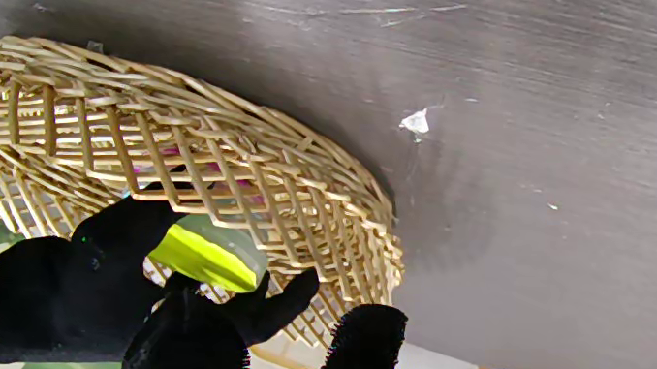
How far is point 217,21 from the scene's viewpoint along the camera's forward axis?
0.239 m

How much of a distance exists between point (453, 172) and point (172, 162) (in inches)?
4.97

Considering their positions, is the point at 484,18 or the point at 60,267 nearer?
the point at 484,18

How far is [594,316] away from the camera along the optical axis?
1.061 ft

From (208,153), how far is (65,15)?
4.28 inches

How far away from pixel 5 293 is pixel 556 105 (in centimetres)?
25.3

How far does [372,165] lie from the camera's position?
28.0 centimetres

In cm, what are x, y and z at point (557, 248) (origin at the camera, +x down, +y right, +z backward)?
(3.4, 12.5, -27.3)

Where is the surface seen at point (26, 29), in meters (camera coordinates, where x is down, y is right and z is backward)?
(-0.079, -0.154, -0.316)

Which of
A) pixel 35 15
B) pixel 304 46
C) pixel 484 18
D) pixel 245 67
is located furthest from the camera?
pixel 35 15

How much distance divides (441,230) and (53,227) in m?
0.276

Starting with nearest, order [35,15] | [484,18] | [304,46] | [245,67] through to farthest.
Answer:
[484,18], [304,46], [245,67], [35,15]

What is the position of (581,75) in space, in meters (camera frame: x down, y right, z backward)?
(-0.038, 0.087, -0.177)

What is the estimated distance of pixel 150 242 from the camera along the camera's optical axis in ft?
0.885

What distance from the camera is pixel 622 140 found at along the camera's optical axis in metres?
0.192

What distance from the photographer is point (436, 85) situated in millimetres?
213

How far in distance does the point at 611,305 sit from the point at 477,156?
152mm

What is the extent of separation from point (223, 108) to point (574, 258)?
197 mm

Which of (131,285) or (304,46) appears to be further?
(131,285)

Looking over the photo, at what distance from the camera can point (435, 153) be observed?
0.819 feet

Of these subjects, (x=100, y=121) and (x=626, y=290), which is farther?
(x=626, y=290)

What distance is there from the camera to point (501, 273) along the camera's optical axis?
325mm

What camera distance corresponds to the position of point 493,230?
0.936 ft
